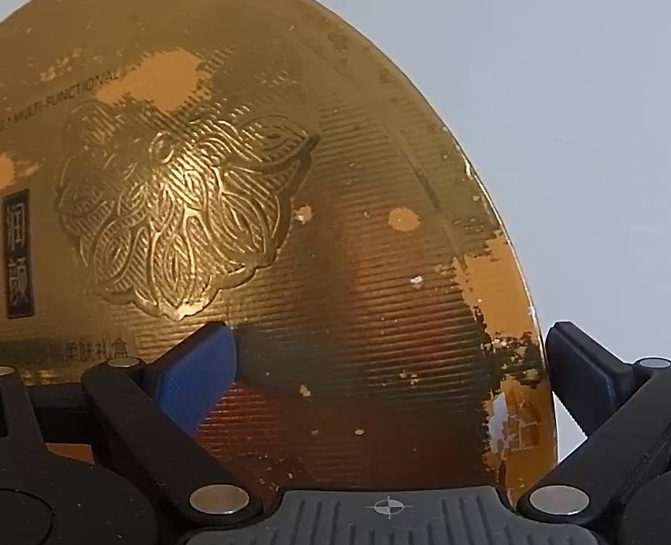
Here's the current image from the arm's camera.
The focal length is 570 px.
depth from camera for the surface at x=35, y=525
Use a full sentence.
In this image, the depth of the surface at x=35, y=525 is roughly 2.3 inches.
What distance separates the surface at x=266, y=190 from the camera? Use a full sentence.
The range from the camera to the surface at x=266, y=190 is 5.8 inches.
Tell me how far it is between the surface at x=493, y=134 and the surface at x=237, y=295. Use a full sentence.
Going straight from the surface at x=493, y=134 to the surface at x=237, y=295 covers 21.4 inches.
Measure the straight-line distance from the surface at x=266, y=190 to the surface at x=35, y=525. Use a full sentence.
Measured in 3D, the distance from the surface at x=266, y=190 to the surface at x=35, y=525 is 4.1 inches.
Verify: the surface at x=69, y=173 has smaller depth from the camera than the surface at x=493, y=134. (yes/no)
Yes.
